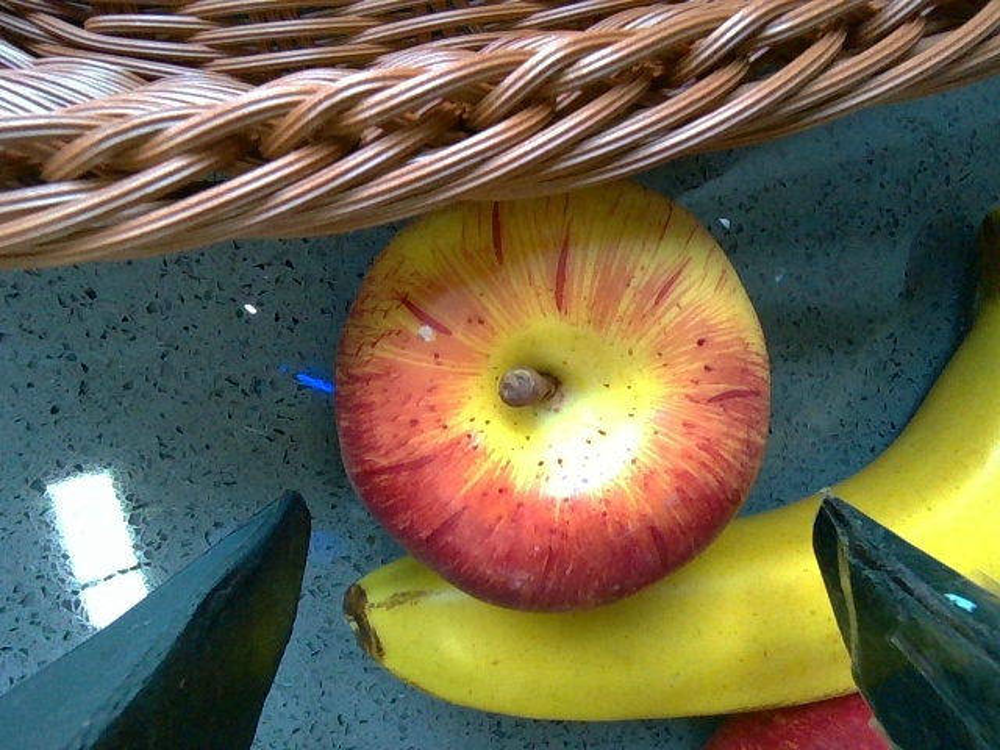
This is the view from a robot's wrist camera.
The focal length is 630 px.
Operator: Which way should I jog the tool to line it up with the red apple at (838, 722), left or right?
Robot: right
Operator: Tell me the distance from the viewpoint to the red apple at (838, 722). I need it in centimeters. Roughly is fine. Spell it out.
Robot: thirteen centimetres
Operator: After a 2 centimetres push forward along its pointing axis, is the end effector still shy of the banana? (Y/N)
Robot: N
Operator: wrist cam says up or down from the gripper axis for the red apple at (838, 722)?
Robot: down
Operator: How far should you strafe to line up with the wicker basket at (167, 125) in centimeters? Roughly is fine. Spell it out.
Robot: left five centimetres
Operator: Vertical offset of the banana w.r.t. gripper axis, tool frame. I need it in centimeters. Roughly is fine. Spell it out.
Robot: down four centimetres
